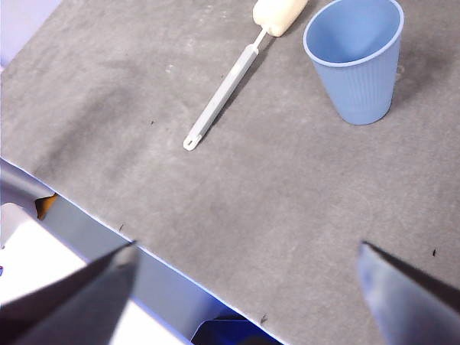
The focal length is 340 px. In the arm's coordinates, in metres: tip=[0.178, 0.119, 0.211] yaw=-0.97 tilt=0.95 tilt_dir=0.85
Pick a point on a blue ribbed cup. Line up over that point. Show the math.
Blue ribbed cup: pixel (352, 38)
Where the gripper would land: (324, 326)
Error right in the image ~ 0.065 m
Error up in the image ~ 0.250 m
Image right, in the arm's axes = (cos(yaw), sin(yaw)) = (cos(-0.97), sin(-0.97)) = (0.565, -0.825)
Image up, in the arm's axes = (-sin(yaw), cos(yaw)) = (0.825, 0.565)
Move = error right * image right + error up * image up = 0.065 * (0.565, -0.825) + 0.250 * (0.825, 0.565) = (0.243, 0.088) m
New position = tip + move = (0.178, 0.119) + (0.243, 0.088) = (0.421, 0.207) m
Length of the move = sqrt(0.243**2 + 0.088**2) = 0.258 m
Lined up before the move (within 0.02 m)? 0.258 >= 0.02, so no
